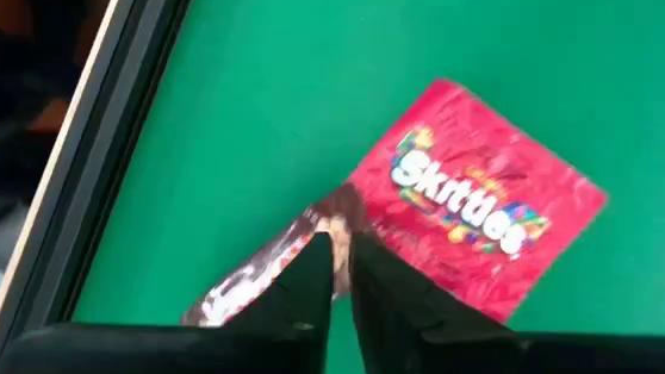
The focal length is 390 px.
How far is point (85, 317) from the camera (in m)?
0.169
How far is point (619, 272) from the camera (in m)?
0.156
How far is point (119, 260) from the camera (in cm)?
17.0
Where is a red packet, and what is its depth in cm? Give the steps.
Pixel: (479, 204)
Endpoints: (385, 136), (551, 261)
Apparent span = sqrt((551 - 385)^2 + (261 - 136)^2) = 208 px
Actual span ≈ 8.5 cm
Depth = focal length * actual span / apparent span = 390 * 8.5 / 208 = 15.9 cm
